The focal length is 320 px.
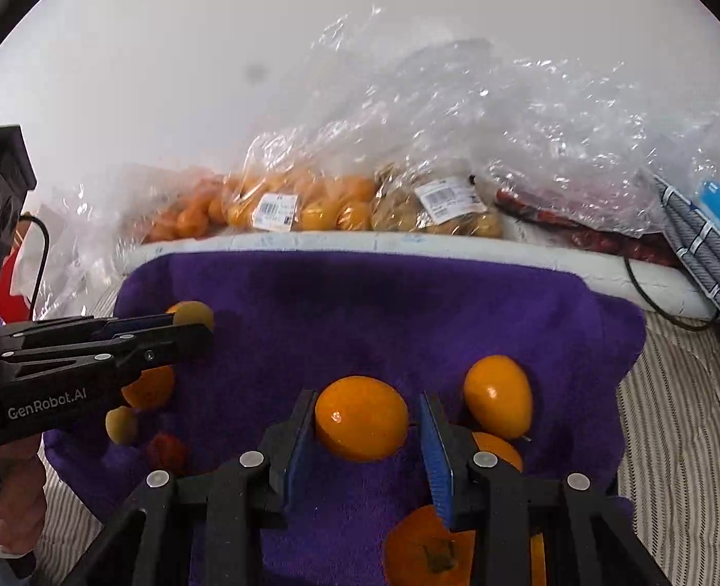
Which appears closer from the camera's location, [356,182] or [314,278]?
[314,278]

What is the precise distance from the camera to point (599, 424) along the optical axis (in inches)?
4.05

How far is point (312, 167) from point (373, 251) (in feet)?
0.50

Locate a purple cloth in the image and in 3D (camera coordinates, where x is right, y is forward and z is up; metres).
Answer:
(362,307), at (0.002, 0.207, -0.010)

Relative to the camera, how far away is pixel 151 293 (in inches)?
9.00

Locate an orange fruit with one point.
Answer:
(361, 417)

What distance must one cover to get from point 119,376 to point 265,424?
92 millimetres

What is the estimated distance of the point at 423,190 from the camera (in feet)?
0.79

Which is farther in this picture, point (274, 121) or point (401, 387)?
point (274, 121)

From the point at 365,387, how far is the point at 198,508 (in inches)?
2.62

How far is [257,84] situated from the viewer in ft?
0.97

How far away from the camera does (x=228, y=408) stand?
0.17 meters

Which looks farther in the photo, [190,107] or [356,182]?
[190,107]

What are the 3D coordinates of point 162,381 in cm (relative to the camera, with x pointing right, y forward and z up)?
(-12.8, 17.0, -5.4)

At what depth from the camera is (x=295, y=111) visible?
301 millimetres

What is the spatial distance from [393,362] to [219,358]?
0.12 m

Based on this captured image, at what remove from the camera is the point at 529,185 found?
202mm

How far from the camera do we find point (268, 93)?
0.30m

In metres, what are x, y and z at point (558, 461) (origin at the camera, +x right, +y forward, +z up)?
(0.094, 0.112, -0.077)
